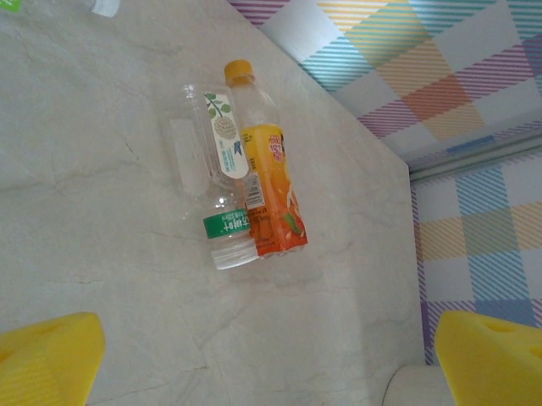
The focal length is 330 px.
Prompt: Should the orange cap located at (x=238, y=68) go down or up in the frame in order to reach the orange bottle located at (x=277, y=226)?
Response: down

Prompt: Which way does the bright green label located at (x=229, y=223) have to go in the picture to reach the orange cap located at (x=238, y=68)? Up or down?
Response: up

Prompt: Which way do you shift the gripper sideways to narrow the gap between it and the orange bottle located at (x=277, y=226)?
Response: right

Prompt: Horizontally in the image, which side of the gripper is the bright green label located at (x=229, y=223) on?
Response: left

